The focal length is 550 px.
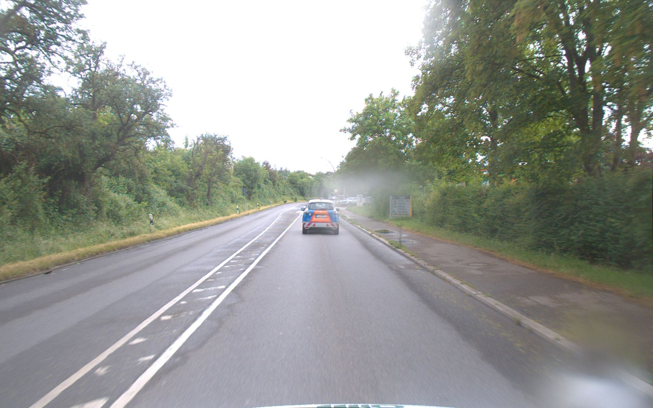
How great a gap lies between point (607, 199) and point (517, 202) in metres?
4.95

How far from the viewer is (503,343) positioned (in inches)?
236

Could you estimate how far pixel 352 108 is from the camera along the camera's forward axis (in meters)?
43.6

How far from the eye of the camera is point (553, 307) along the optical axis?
302 inches

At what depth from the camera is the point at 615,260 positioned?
11.9 metres

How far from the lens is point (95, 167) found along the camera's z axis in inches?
1018

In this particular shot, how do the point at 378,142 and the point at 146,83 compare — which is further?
the point at 378,142

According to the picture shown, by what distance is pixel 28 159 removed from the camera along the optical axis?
2166 cm

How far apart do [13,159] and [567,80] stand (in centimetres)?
2042

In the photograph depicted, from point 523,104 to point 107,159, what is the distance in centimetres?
1912

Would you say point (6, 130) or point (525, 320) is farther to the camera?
point (6, 130)

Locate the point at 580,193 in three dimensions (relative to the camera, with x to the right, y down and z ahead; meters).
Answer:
(5.79, -0.15, 12.81)

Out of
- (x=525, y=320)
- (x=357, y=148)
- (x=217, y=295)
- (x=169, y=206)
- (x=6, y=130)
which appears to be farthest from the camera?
(x=357, y=148)

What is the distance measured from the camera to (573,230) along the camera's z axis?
13598 mm

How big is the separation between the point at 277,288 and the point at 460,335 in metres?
4.08

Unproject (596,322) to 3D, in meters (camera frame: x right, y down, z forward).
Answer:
(3.24, 1.42, 6.73)

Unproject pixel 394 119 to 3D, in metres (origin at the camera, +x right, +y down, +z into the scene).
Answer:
(4.87, -6.00, 42.56)

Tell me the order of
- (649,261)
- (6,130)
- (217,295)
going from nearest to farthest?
(217,295) < (649,261) < (6,130)

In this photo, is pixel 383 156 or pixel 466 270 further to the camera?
pixel 383 156

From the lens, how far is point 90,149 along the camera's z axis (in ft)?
79.5

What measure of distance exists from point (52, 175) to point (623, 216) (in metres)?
22.1

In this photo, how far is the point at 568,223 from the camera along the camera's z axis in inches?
540

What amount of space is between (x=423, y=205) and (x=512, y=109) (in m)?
17.4
